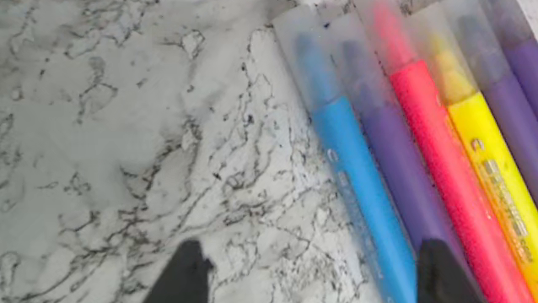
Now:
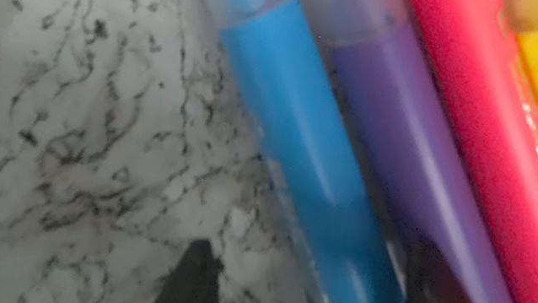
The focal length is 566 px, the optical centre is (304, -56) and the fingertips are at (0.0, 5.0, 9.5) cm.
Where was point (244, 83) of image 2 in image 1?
[324, 139]
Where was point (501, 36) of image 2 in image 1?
[438, 108]
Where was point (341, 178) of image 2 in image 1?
[373, 185]
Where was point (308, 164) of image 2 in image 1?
[359, 179]
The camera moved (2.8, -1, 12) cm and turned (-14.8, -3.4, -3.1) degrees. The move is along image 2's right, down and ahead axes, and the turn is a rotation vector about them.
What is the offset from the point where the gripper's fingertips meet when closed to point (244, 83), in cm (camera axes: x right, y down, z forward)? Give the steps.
In image 1: (324, 139)
Lens distortion: small
Without the rotation = (324, 139) rotated by (14.8, 3.4, 3.1) degrees = (350, -12)
Shift in x = 350 - 244 = 106 px
Pixels from centre = 350 - 304 = 46 px
Depth = (focal length * move right - pixels from centre * move ahead) / shift = (566 * 2.8 - 46 * 12) / 106 = (1584.8 - 552) / 106 = 1032.8 / 106 = 9.7 cm
Right of the camera: about -1.0 cm
Down from the camera: about 2.2 cm
Offset = (right, down, depth) - fingertips = (-1.0, 2.2, 9.7) - (0.0, 5.0, 9.5) = (-1.0, -2.8, 0.2) cm
Between the fingers? no
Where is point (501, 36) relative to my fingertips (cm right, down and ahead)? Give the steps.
In image 1: (438, 108)
Lens distortion: small, but non-square pixels can throw off triangulation
Depth by eye: about 9.9 cm
Right of the camera = (x - centre x) * depth / focal length = (501 - 304) * 9.9 / 566 = 3.4 cm
Down from the camera = (y - centre y) * depth / focal length = (36 - (-56)) * 9.9 / 566 = 1.6 cm
Offset = (right, down, depth) - fingertips = (3.4, 1.6, 9.9) - (0.0, 5.0, 9.5) = (3.4, -3.4, 0.4) cm
Between the fingers? no
